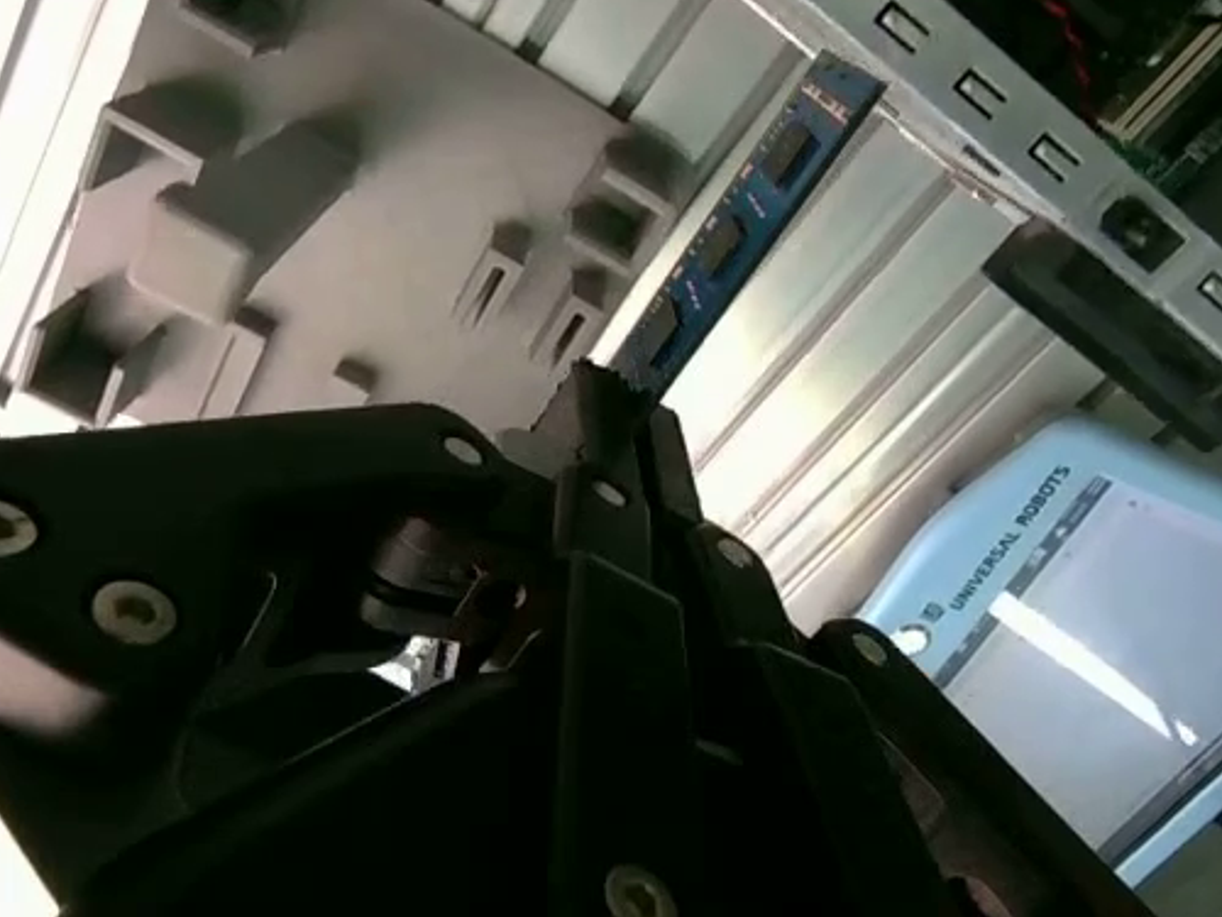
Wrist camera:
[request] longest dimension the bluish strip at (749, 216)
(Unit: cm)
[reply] Approx. 5.8 cm
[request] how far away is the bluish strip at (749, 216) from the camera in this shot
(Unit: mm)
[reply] Approx. 155 mm
